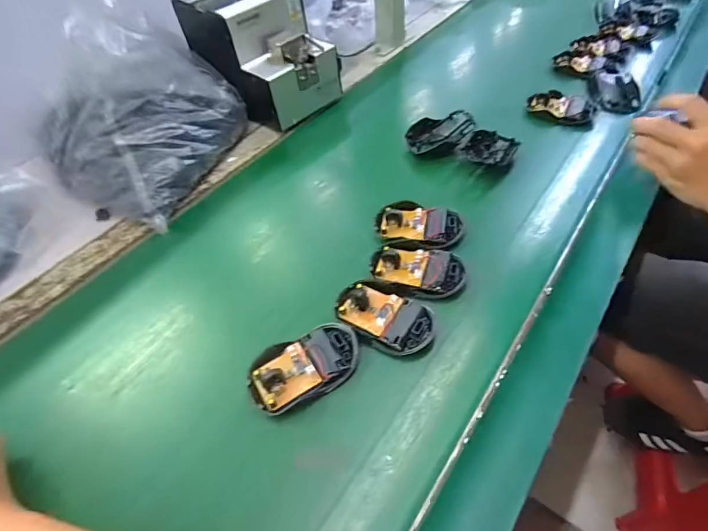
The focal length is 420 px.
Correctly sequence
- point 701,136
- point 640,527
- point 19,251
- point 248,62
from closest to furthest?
point 701,136 → point 19,251 → point 248,62 → point 640,527

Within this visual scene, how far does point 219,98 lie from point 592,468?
1.107 meters

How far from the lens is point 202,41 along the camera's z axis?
611 millimetres

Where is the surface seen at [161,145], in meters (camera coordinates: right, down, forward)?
(-0.228, -0.144, 0.522)

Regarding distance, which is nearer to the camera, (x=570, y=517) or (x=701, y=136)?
(x=701, y=136)

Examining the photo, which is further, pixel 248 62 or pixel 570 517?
pixel 570 517

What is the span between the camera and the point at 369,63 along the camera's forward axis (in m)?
0.733

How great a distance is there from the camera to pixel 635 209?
450 millimetres

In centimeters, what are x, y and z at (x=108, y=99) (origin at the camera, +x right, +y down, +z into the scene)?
(-27.9, -19.1, 50.5)

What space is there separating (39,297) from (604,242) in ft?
1.938

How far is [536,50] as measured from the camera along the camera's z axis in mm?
709

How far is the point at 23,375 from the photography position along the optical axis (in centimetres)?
38.7

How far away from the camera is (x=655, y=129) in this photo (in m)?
0.442

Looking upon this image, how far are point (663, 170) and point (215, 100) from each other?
21.42 inches

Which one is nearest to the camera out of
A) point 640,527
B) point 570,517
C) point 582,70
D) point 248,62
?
point 248,62

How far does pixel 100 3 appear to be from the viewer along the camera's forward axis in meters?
0.506

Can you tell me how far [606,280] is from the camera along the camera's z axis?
1.282 feet

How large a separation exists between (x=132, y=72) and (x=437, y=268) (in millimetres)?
403

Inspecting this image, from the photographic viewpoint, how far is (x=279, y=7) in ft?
1.880

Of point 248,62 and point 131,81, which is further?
point 248,62

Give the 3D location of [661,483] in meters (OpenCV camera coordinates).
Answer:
(0.612, 0.433, 0.799)

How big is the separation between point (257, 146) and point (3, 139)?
46.0cm

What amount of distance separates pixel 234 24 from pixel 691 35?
74.2cm
